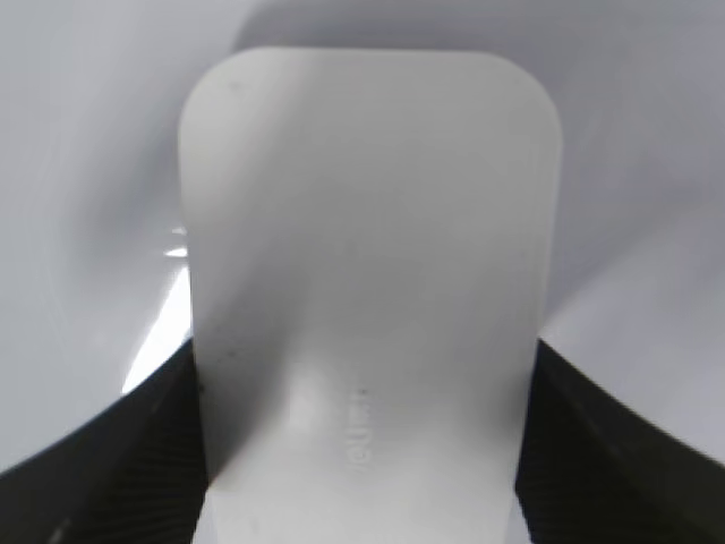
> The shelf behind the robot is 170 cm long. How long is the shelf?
The shelf is 170 cm long.
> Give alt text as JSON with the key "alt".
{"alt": "Blurry close-up of a whitish block with rounded corners between black gripper fingers, over a shiny grey surface"}
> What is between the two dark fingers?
A pale, rounded rectangular object
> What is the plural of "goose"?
The plural of "goose" is "geese".
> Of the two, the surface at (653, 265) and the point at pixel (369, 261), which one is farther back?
The surface at (653, 265)
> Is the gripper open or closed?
The gripper is partly open, with its fingers on either side of an object.
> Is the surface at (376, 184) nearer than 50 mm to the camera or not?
Nope
